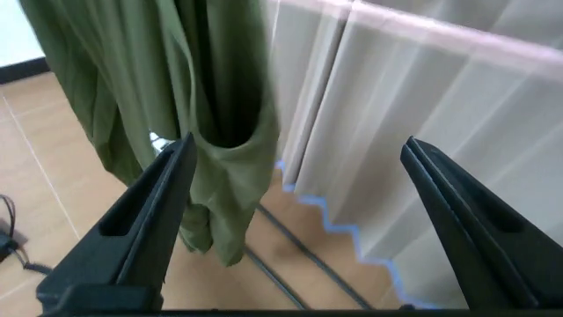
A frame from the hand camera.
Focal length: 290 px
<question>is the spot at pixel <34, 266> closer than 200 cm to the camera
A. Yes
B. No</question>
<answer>A</answer>
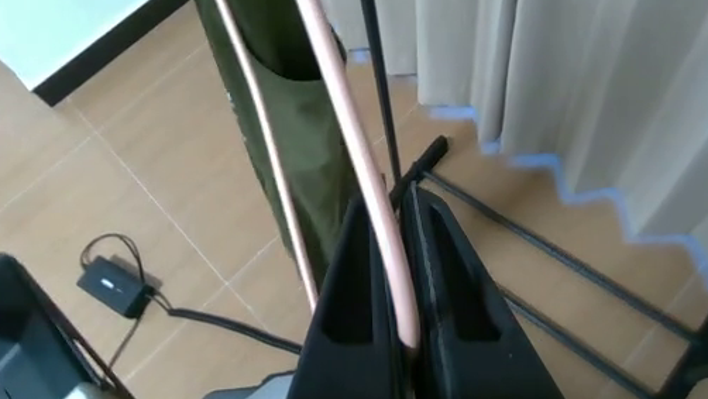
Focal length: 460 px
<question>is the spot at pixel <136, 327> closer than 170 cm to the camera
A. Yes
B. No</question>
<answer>A</answer>
